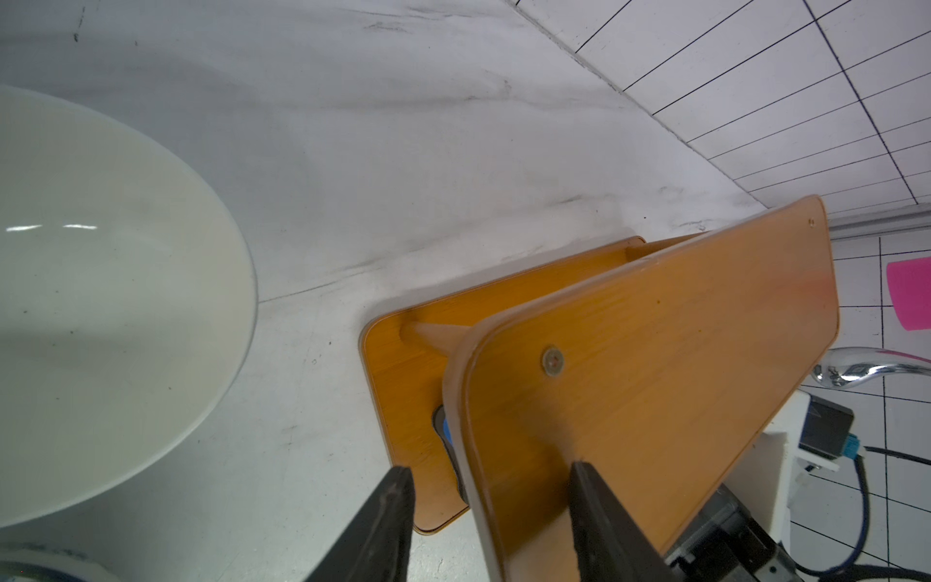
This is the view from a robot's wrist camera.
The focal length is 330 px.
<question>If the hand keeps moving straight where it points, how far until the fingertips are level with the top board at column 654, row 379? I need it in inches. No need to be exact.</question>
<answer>approximately 1 inch</answer>
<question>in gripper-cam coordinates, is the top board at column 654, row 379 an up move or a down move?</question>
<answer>up</answer>
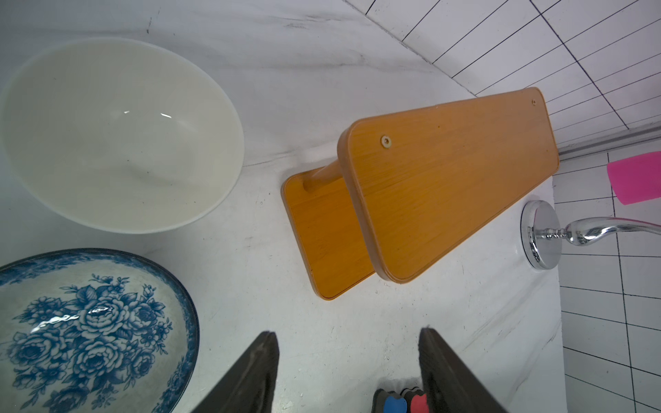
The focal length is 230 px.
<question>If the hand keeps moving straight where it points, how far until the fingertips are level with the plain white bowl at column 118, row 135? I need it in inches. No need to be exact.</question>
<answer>approximately 5 inches</answer>
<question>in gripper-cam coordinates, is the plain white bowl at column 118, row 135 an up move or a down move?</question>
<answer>up</answer>
